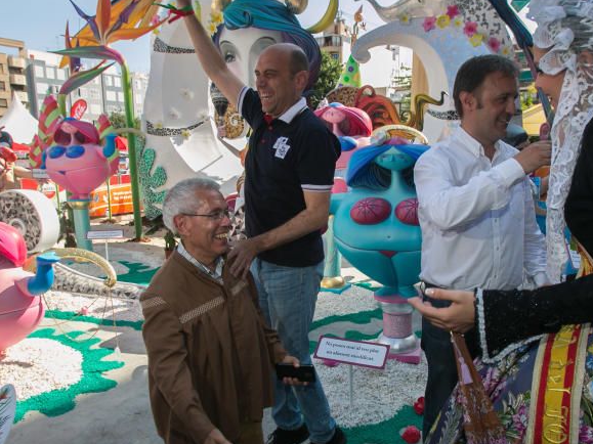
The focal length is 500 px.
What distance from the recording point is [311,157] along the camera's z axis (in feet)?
6.84

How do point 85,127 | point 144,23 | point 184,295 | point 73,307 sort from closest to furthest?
point 184,295 → point 73,307 → point 85,127 → point 144,23

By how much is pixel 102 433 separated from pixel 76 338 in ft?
5.30

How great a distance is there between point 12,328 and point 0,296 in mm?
260

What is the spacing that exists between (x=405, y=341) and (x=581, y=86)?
2.63 meters

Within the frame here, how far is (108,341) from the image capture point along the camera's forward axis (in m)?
4.06

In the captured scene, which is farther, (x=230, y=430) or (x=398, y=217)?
(x=398, y=217)

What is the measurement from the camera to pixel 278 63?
2135mm

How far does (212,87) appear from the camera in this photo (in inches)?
385

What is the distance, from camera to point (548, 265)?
1384 mm

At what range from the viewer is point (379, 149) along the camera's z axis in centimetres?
312

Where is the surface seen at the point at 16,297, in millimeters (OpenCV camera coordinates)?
(-1806, 498, 3372)

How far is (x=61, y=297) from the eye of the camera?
5.07 metres

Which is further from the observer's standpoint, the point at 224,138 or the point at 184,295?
the point at 224,138

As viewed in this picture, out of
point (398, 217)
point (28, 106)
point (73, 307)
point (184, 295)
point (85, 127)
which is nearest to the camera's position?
point (184, 295)

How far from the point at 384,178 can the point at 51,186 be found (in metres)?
9.05

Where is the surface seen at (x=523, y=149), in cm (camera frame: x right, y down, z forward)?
(72, -23, 158)

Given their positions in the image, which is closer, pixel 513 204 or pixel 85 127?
pixel 513 204

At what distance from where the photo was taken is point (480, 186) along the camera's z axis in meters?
1.55

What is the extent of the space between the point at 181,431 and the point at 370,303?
3.26 m

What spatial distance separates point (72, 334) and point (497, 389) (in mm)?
3897

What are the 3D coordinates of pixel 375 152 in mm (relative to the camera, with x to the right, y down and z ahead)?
(494, -422, 3133)

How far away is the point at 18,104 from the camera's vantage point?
19301 millimetres
